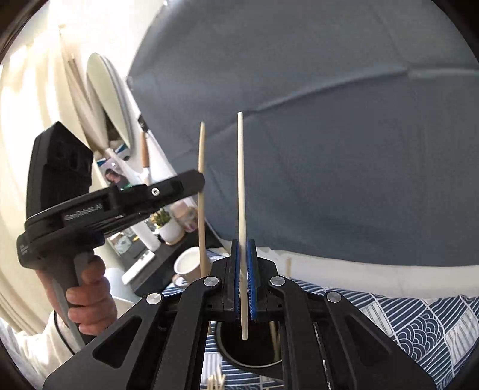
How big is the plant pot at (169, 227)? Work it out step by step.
True size: about 7.6 cm
Edge pixels: (165, 223), (178, 242)
Size in the image = sqrt((178 - 165)^2 + (242 - 223)^2) = 23 px
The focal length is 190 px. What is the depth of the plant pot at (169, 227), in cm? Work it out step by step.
Depth = focal length * true size / size in the image = 190 * 7.6 / 23 = 62.8 cm
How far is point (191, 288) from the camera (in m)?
0.074
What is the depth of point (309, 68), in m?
0.157
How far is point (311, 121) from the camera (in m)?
0.200
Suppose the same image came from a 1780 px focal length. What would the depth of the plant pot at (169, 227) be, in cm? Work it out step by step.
Depth = focal length * true size / size in the image = 1780 * 7.6 / 23 = 588.2 cm
